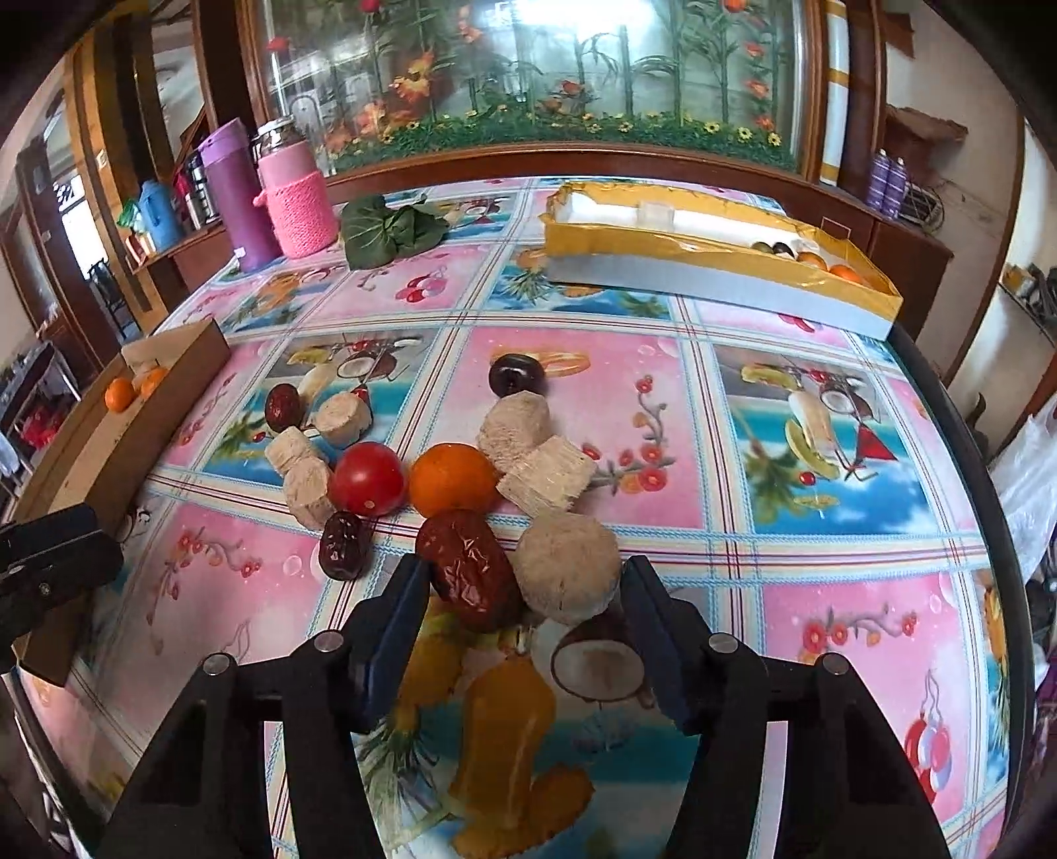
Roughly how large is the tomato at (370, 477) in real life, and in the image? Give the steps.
True size ≈ 2.9 cm
Edge pixels: (359, 515), (381, 444)
Apparent size = √((381 − 359)² + (515 − 444)²) = 74 px
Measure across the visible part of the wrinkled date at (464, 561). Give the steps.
True size ≈ 4.2 cm
Edge pixels: (440, 513), (499, 629)
Apparent size = √((499 − 440)² + (629 − 513)²) = 130 px
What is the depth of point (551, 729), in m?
0.106
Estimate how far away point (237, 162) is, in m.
0.309
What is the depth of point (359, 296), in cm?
29.5
